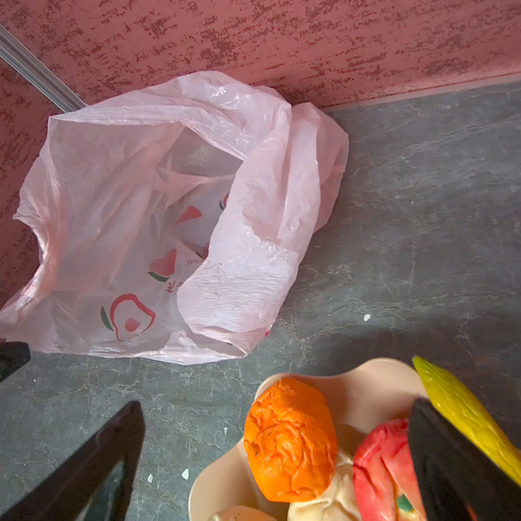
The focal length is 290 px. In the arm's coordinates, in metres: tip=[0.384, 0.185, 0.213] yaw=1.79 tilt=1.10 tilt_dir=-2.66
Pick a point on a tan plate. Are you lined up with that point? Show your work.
Tan plate: at (370, 395)
Going straight down, the gripper lands at: (375, 439)
Gap right in the image ≈ 0.010 m
Gap up in the image ≈ 0.025 m
Image right, in the arm's axes = (cos(yaw), sin(yaw)) = (cos(1.79), sin(1.79)) = (-0.217, 0.976)
Image up, in the arm's axes = (-sin(yaw), cos(yaw)) = (-0.976, -0.217)
Move = gap right × image right + gap up × image up = 0.010 × (-0.217, 0.976) + 0.025 × (-0.976, -0.217) = (-0.027, 0.004) m
New position = tip + move = (0.384, 0.185) + (-0.027, 0.004) = (0.357, 0.189) m
Length of the move = √((-0.027)² + 0.004²) = 0.027 m
Lined up (within 0.02 m)? 0.027 ≥ 0.02, so no
